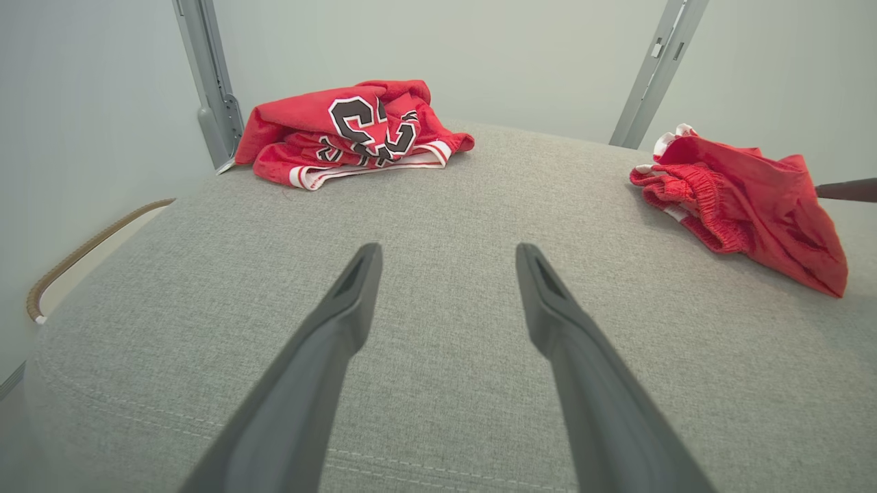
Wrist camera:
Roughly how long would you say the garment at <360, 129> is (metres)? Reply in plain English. About 0.220 m, I think.
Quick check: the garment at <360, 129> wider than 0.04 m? Yes
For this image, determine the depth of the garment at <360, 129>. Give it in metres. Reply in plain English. I'd say 0.325 m.
